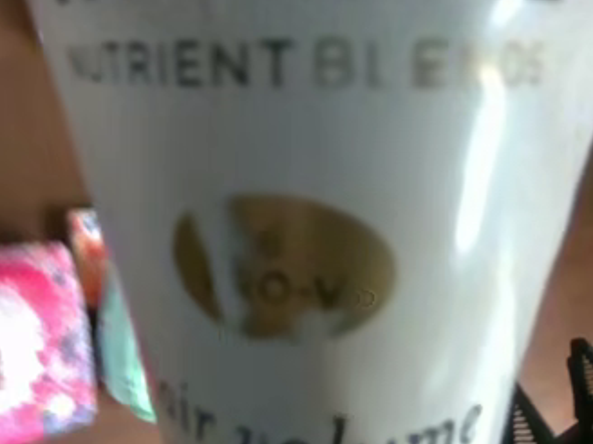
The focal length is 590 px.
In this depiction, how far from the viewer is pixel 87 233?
482 mm

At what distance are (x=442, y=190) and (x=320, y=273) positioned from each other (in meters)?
0.01

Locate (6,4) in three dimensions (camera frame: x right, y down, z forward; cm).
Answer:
(-24.9, -18.7, 51.5)

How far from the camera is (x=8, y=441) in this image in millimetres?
403

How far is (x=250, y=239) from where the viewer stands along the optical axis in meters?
0.05

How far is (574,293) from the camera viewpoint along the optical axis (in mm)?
783

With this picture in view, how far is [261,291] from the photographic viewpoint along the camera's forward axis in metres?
0.05

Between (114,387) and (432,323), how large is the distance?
0.45 m

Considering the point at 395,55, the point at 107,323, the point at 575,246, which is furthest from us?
the point at 575,246

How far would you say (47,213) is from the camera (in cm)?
49.5

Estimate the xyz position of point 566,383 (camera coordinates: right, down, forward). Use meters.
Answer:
(0.352, 0.210, 0.742)

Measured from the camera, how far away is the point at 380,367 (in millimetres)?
49

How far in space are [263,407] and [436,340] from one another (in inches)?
0.64

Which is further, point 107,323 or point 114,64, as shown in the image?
point 107,323

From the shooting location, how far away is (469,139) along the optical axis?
0.04 metres

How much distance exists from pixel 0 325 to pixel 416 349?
1.375 ft

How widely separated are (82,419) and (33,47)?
12.36 inches

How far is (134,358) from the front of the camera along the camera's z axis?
449 millimetres

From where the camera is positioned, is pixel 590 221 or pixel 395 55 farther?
pixel 590 221

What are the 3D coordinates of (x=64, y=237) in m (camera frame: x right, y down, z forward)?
(-0.191, 0.012, 0.497)

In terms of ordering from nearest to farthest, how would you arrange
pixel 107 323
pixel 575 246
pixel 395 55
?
1. pixel 395 55
2. pixel 107 323
3. pixel 575 246

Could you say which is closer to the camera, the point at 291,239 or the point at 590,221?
the point at 291,239

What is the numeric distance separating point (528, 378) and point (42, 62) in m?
0.64
